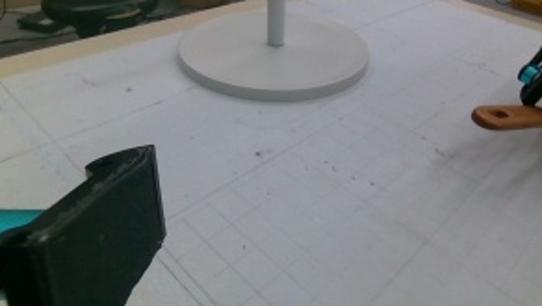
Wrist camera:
Compare pixel [154, 286] with pixel [93, 58]: which one is closer to the camera? pixel [154, 286]
From this vantage point, how far off is pixel [387, 0]? Report lengths in mm. 638
Give the depth of pixel [535, 256] relative to the camera. Report lengths in mm. 237
Now find how far pixel [535, 256] is from pixel [162, 277]. Report lengths in mm. 224
distance camera pixel [82, 56]
Report lengths in mm. 444
